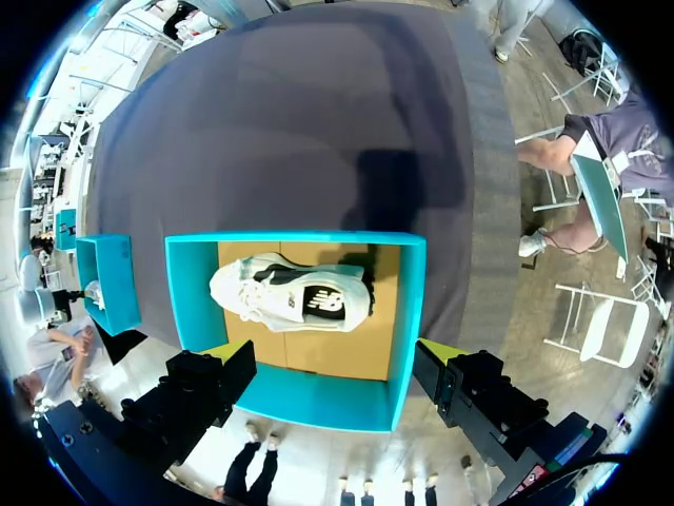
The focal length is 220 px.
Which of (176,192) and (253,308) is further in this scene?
(176,192)

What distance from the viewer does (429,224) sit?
0.35m

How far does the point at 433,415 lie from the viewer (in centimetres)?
122.7

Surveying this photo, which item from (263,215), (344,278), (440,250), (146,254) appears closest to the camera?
(344,278)

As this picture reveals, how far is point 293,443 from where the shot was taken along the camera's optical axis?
149.5 centimetres

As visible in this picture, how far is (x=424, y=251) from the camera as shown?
22.1cm

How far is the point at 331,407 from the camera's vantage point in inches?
12.82

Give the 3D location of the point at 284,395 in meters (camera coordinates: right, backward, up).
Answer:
(-0.094, -0.348, -0.254)

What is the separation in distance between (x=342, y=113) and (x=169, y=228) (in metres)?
0.48

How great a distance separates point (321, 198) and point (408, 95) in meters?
0.26

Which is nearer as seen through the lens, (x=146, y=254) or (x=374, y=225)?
(x=374, y=225)

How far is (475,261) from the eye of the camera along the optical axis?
34.1 centimetres

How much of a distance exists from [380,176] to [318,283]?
20.1 cm

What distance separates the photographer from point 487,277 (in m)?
0.34

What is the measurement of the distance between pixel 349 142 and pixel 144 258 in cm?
62.5

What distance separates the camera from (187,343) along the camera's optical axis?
31.5cm

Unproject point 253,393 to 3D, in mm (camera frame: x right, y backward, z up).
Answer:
(-154, -341, -254)

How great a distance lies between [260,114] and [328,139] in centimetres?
16.1

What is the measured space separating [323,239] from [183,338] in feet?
1.01

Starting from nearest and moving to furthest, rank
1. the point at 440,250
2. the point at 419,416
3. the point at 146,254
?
1. the point at 440,250
2. the point at 146,254
3. the point at 419,416

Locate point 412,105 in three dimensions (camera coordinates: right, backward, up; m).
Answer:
(0.139, -0.319, 0.276)

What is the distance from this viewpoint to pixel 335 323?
30.5 centimetres

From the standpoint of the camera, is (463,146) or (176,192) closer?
(463,146)
